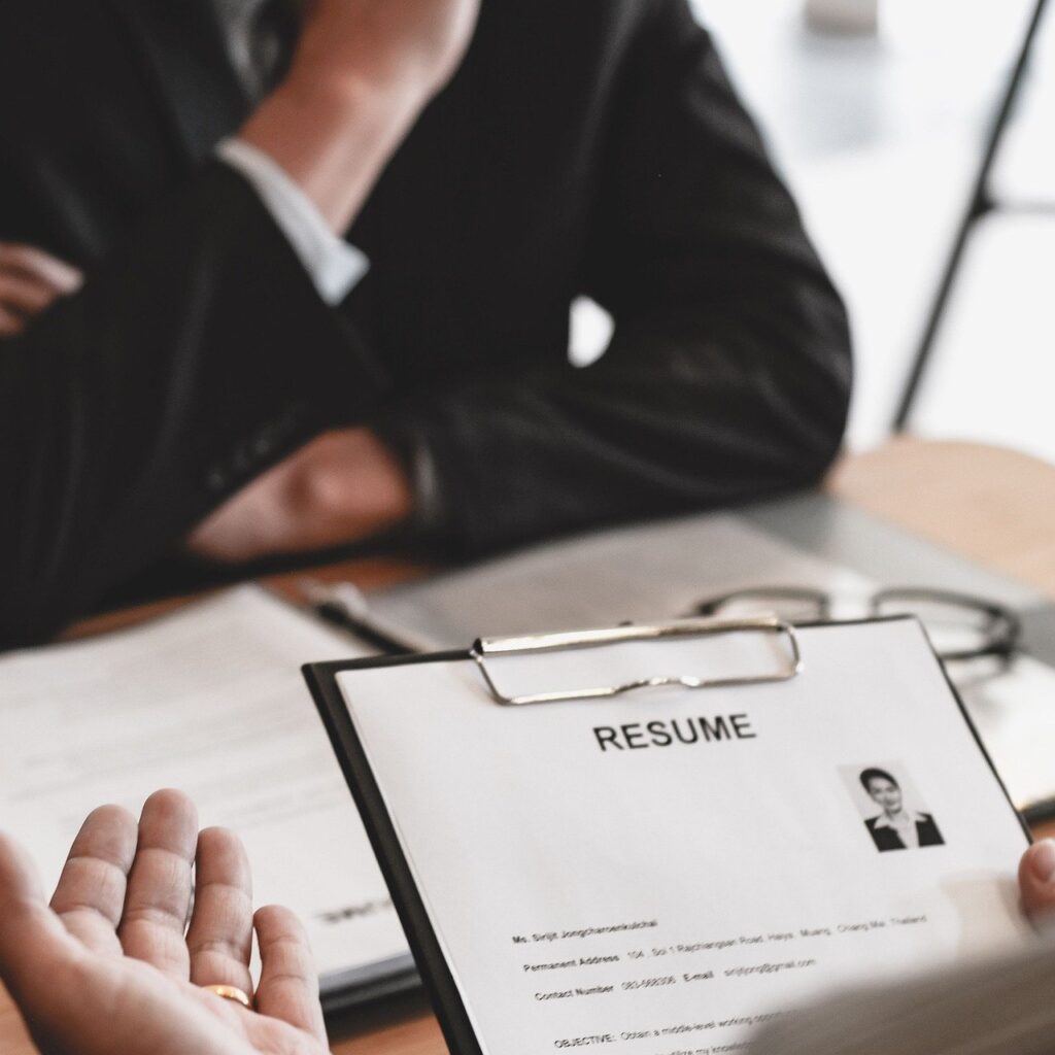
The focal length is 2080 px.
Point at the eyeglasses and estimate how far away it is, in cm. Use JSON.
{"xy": [929, 606], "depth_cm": 93.4}
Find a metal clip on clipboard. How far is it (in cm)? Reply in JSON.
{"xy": [624, 638], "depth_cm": 62.6}
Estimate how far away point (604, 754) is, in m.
0.603
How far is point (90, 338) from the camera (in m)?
0.894
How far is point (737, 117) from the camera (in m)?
1.207
